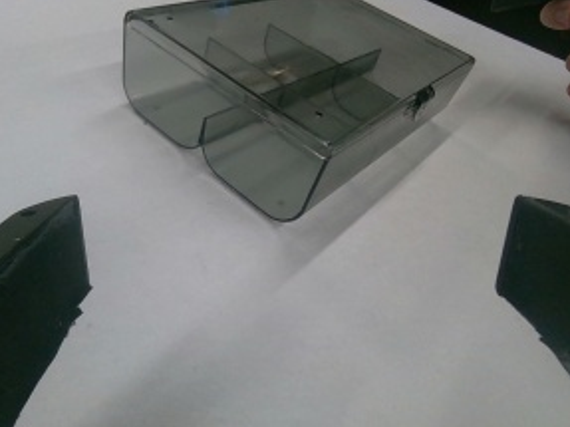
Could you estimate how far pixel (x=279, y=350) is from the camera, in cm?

15.0 cm

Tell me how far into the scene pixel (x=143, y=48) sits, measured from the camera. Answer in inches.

7.6 in

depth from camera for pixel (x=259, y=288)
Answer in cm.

16.6 cm

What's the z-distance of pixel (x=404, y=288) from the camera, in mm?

190 mm

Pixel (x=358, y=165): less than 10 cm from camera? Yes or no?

no

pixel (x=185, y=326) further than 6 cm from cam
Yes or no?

yes

